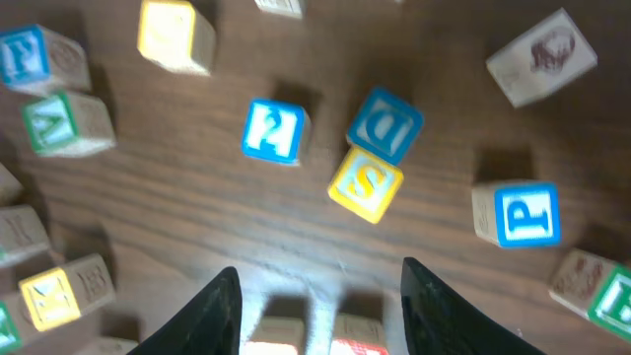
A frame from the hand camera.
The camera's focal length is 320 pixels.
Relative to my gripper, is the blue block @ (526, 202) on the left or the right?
Right.
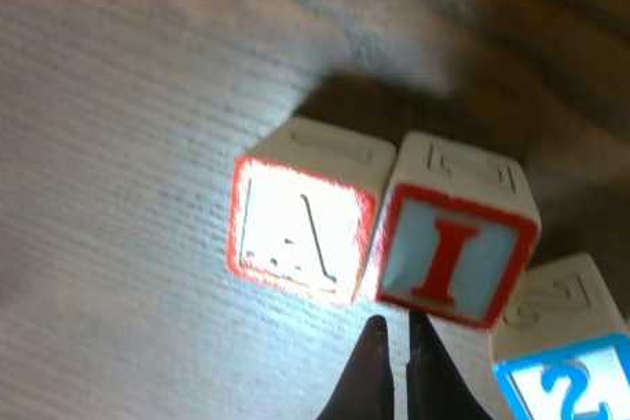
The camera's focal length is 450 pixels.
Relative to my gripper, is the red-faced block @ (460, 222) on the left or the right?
Right.
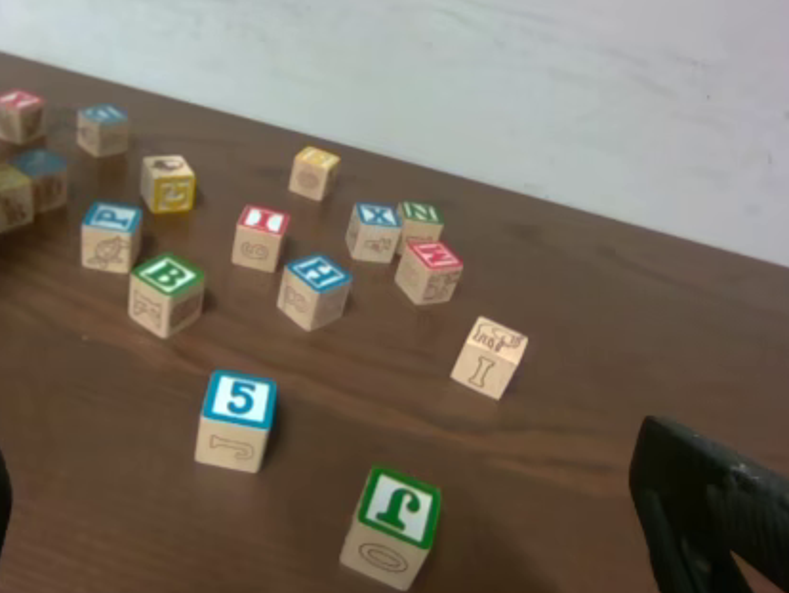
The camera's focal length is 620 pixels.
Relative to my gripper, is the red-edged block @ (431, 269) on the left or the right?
Right.
